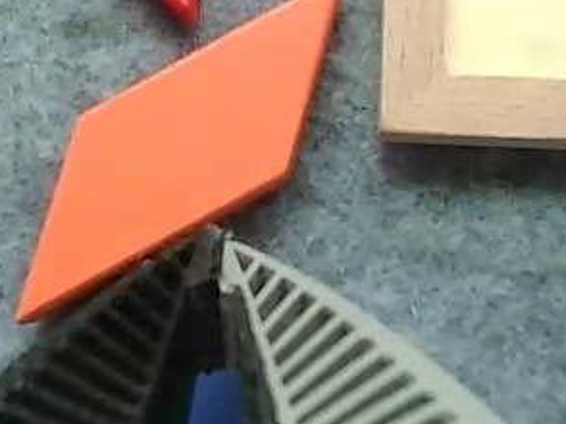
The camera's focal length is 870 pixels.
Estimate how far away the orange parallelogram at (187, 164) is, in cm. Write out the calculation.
Actual span ≈ 2.6 cm
Opposite edges: (141, 82), (218, 220)
Apparent span = sqrt((218 - 141)^2 + (220 - 82)^2) = 158 px
Depth = focal length * actual span / apparent span = 870 * 2.6 / 158 = 14.3 cm
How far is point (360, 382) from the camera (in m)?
0.09
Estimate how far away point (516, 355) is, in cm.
13.5
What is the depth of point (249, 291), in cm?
11.2
